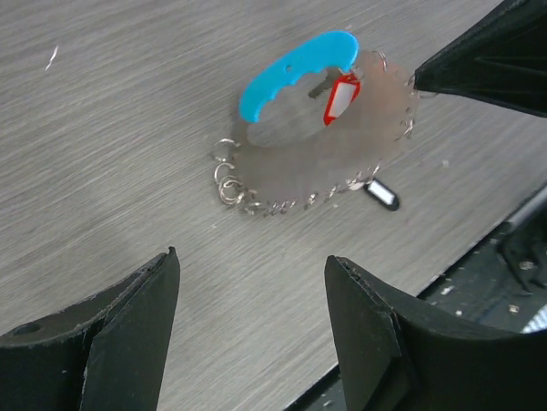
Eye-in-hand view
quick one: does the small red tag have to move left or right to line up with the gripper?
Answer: left
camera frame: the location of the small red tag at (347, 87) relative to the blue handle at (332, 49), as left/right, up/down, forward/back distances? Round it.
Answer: right by 1 cm; down by 3 cm; back by 0 cm
